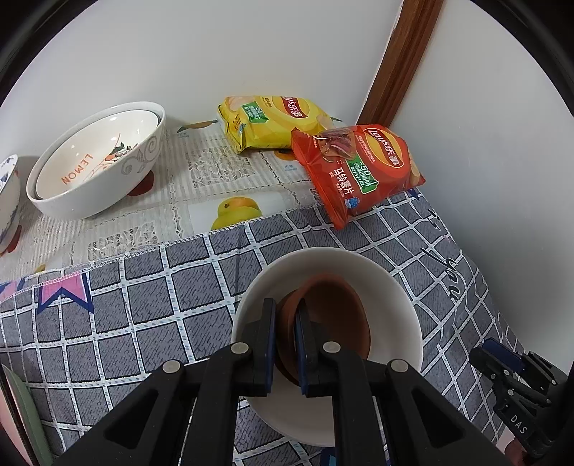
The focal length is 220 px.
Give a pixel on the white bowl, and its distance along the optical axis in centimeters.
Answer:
[391,287], 14.1 centimeters

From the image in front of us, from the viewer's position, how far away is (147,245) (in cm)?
17.1

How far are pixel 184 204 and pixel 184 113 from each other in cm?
19.9

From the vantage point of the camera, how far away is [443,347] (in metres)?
0.172

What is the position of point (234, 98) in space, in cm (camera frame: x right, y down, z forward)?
(-7.0, -21.3, 25.4)

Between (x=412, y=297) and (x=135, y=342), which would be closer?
(x=135, y=342)

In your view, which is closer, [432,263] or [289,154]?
[432,263]

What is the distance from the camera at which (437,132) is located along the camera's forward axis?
32.5 cm

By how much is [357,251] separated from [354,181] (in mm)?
71

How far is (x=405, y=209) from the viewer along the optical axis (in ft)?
0.921

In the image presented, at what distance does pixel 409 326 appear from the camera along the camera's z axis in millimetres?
128

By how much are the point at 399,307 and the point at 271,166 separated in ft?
0.714

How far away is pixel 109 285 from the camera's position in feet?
0.478

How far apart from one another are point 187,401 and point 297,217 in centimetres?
18.7

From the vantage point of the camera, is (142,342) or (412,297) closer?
(142,342)

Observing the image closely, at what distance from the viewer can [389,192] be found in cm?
23.6

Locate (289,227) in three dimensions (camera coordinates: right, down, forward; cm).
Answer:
(0.5, -2.1, 20.8)

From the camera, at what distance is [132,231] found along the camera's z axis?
0.174 m
